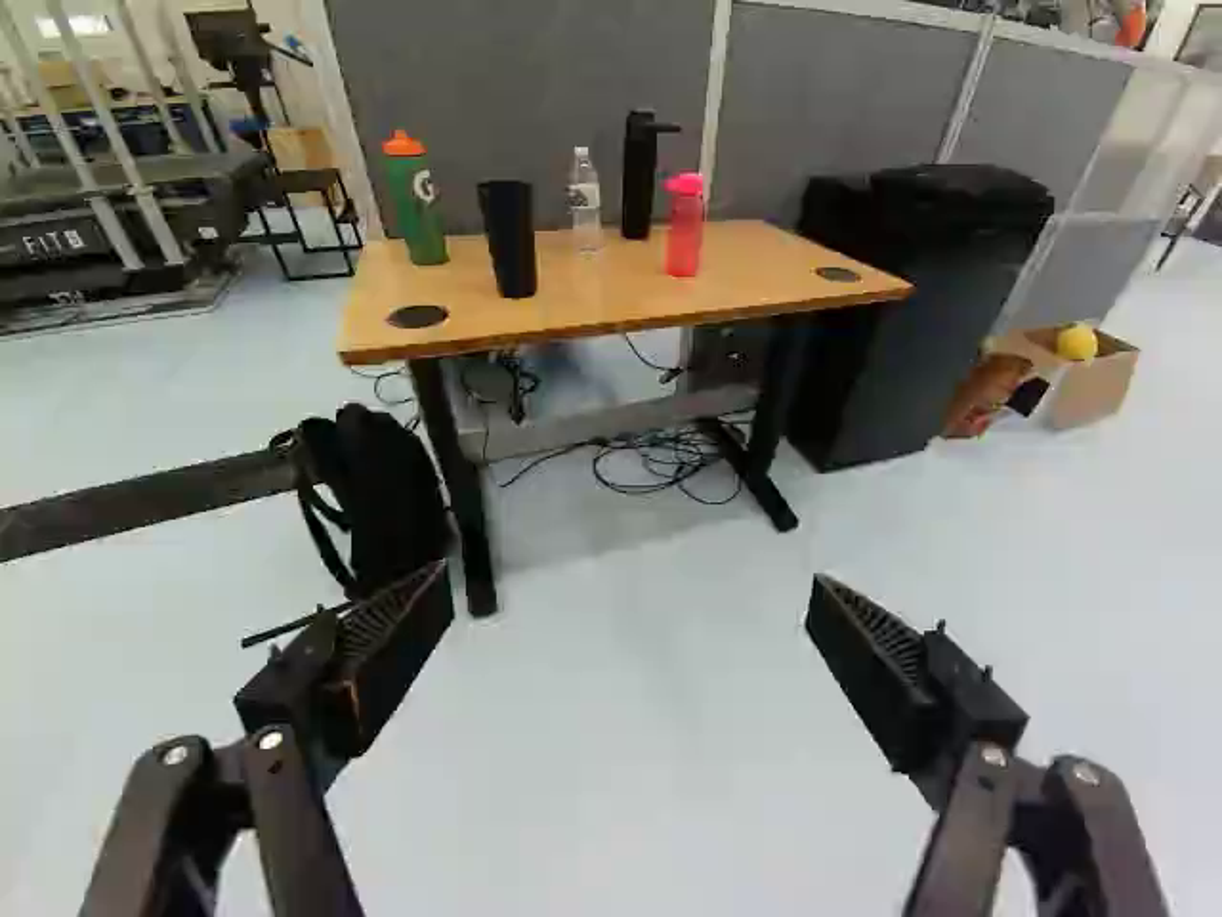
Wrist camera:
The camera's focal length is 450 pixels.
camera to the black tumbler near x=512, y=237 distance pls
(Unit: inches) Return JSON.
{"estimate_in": 31.5}
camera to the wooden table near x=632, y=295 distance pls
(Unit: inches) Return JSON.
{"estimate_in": 35.4}
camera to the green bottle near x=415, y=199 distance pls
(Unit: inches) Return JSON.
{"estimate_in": 34.8}
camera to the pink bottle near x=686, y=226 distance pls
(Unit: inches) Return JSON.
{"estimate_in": 35.8}
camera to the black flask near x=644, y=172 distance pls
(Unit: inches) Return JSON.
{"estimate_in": 42.1}
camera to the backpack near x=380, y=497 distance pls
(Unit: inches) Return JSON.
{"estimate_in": 42.3}
